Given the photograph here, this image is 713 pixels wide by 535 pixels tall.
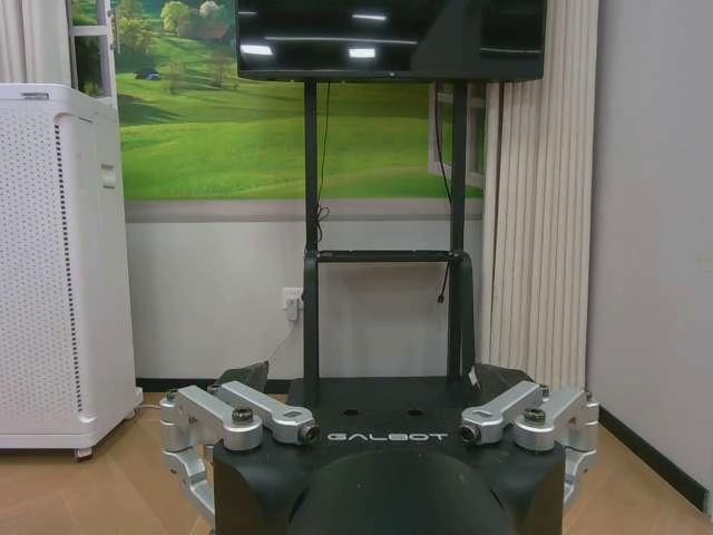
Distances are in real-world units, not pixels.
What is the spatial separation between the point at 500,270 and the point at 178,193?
48.82 inches

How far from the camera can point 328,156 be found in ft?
5.399

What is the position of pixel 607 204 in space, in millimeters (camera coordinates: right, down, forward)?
(868, -225, 1465)

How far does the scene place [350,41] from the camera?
134.8 centimetres

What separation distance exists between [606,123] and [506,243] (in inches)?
20.39

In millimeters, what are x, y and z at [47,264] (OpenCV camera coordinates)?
(-833, -17, 1185)

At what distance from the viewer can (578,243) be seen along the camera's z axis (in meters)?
1.522

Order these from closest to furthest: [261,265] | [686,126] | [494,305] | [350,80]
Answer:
1. [686,126]
2. [350,80]
3. [494,305]
4. [261,265]

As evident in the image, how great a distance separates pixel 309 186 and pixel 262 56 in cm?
43.4

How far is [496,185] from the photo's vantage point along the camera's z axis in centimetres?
152.2

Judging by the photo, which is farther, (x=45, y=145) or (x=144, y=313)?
(x=144, y=313)

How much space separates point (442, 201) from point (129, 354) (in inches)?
49.22

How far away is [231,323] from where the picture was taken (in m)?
1.750

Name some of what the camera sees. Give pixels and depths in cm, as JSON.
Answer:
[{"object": "black stand", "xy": [384, 256], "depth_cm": 142.5}]

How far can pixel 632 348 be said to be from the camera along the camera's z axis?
1.364 m

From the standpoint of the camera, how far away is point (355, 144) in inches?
64.43

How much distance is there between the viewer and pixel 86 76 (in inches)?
63.70

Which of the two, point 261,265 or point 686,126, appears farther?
point 261,265
